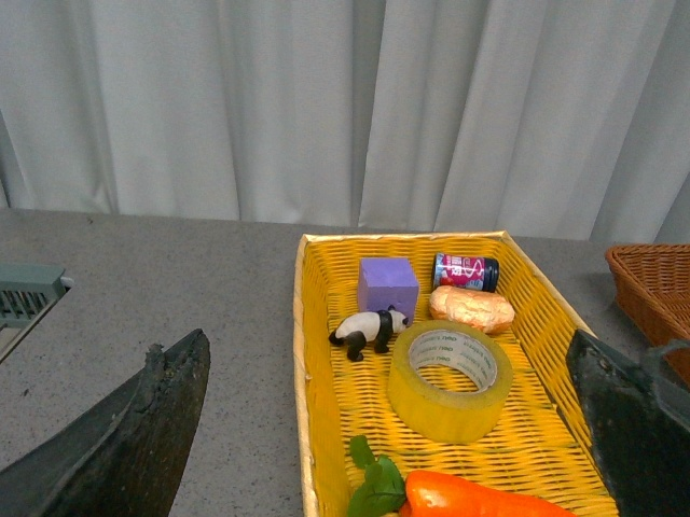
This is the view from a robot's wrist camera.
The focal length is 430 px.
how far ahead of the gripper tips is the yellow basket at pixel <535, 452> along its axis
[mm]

Approximately 169 millimetres

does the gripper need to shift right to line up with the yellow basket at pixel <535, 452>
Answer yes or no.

Yes

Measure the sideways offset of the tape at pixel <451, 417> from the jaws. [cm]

8.2 centimetres right

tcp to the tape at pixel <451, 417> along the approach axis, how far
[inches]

Approximately 6.9 inches

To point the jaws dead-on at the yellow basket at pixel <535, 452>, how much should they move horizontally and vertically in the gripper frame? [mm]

162 millimetres right, then 273 millimetres down

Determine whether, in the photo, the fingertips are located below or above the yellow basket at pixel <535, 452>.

Above

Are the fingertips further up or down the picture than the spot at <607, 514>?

Up

